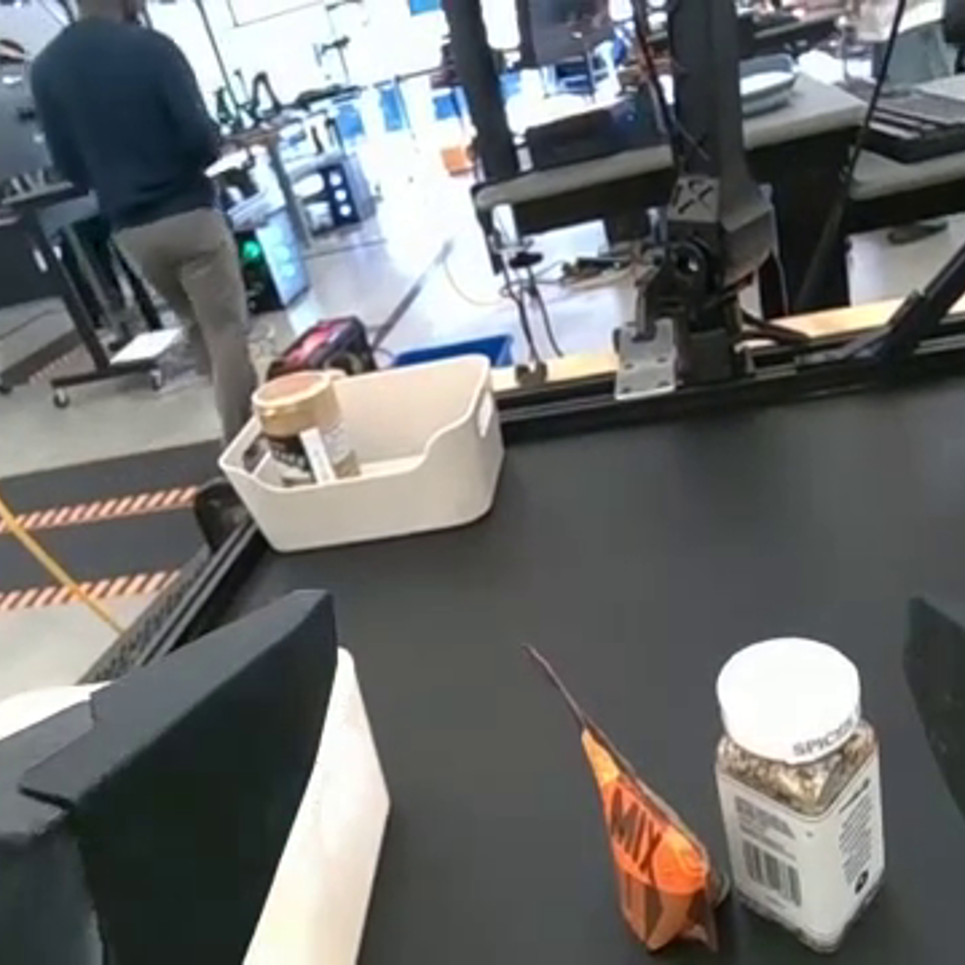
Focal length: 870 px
What move in the gripper's own frame would carry the fingertips to the jar at (x=797, y=749)? Use centimeters. Format: JSON Positive means left and up and forward.
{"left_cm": -6.6, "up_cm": -10.9, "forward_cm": 12.5}
